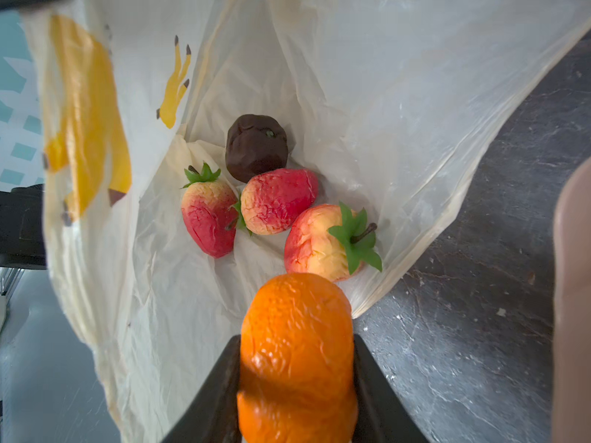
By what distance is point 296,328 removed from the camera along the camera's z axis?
0.07m

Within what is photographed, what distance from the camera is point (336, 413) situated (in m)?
0.07

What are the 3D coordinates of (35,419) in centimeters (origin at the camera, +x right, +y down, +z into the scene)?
(-44.9, 31.9, 44.0)

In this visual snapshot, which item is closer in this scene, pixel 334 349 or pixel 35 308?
pixel 334 349

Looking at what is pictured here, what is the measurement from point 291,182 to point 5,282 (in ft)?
2.93

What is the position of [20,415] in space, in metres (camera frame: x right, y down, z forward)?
(-0.514, 0.338, 0.476)

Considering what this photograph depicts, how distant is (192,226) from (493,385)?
26.2 cm

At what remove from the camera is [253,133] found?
0.742 ft

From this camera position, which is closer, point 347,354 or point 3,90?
point 347,354

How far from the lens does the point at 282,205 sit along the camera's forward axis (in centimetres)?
20.7

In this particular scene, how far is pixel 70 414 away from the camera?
384 millimetres

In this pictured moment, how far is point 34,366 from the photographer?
1.586ft

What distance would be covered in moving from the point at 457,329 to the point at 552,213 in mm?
86

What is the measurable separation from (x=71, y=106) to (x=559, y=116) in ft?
0.80

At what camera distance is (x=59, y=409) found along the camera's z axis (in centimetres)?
40.4

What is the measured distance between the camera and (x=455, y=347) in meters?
0.16

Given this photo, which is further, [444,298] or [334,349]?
[444,298]

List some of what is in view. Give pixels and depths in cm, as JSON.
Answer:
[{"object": "tangerine", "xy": [294, 325], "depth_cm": 7.4}]
